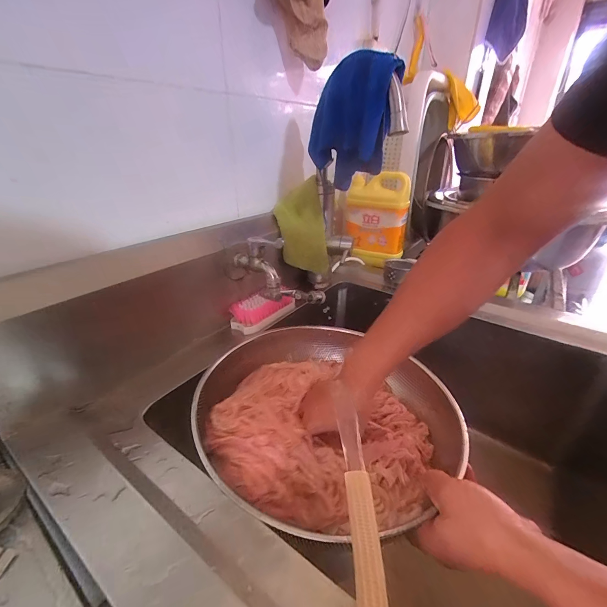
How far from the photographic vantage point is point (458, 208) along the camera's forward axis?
0.777m

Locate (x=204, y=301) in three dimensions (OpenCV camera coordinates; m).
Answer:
(-0.152, -0.003, 0.477)

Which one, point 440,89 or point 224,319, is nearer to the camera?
point 224,319

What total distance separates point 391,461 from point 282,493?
0.457 ft

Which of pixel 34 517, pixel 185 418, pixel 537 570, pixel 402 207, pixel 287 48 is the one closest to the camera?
pixel 537 570

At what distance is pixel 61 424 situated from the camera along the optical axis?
1.108 feet

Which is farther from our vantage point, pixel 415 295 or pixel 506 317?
pixel 506 317

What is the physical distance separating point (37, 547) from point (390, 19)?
1.116m

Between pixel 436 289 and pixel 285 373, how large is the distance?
0.818 feet

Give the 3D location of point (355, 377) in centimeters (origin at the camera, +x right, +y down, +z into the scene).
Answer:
(6.3, 9.0, 38.2)

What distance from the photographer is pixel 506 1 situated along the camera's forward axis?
3.072 ft

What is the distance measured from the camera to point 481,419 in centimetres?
63.9

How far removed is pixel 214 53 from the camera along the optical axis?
489mm

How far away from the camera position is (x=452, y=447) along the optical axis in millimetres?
490

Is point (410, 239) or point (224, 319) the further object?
point (410, 239)

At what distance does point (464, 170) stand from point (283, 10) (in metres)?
0.616

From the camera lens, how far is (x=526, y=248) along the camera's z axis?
319 mm

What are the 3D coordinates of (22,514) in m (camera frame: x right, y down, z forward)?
(-0.252, 0.190, 0.280)

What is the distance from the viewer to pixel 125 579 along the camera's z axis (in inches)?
8.54

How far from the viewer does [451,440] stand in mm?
497

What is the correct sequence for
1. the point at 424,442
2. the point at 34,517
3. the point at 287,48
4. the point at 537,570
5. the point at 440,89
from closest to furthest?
the point at 537,570 < the point at 34,517 < the point at 424,442 < the point at 287,48 < the point at 440,89

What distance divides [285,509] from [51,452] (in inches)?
9.61

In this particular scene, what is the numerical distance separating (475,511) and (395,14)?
3.386 feet
